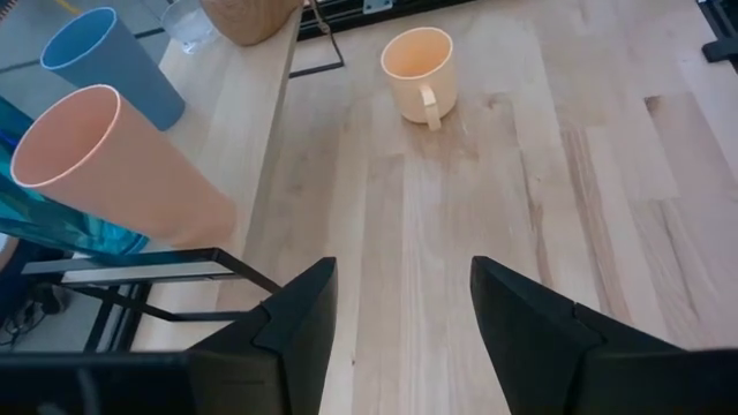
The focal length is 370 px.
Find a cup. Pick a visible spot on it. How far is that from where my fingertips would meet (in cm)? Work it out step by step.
Where the fingertips would meet: pixel (406, 276), depth ≈ 11.0 cm
Cup: pixel (416, 55), depth ≈ 48.0 cm
Ahead = object depth − fingertip depth = 48.0 − 11.0 = 37.0 cm
Right of the fingertips ≈ 4.8 cm
Down from the fingertips ≈ -21.9 cm
Straight-line distance = √(ahead² + right² + down²) = √(37.0² + 4.8² + (-21.9)²) = 43.3 cm
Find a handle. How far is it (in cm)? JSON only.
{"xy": [429, 97], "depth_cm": 41.7}
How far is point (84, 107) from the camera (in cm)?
24.4
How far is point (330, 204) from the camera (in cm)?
48.5
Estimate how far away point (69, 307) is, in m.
1.636
